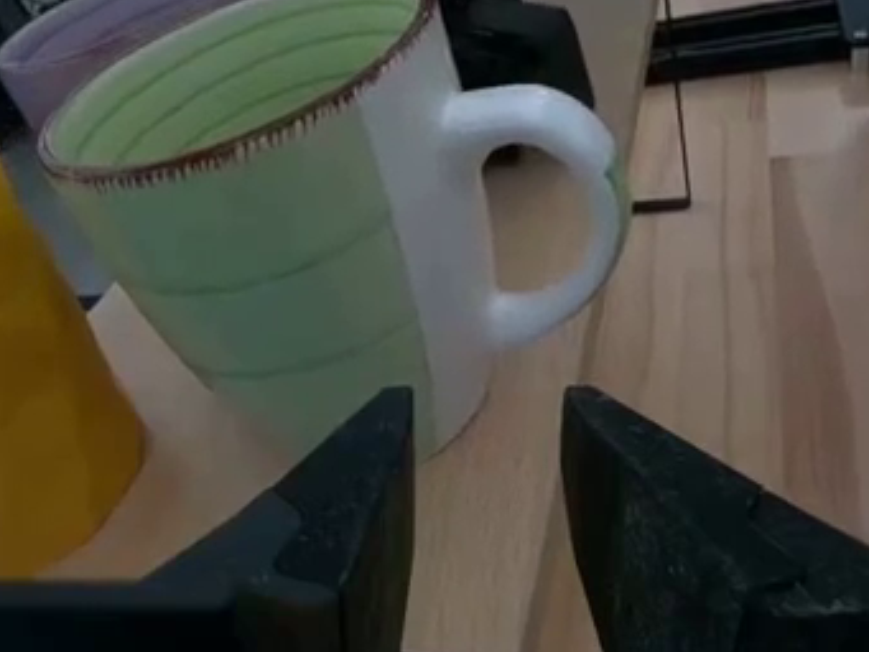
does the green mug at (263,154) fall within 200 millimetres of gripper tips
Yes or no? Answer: yes
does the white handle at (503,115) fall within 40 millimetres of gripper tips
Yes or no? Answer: no
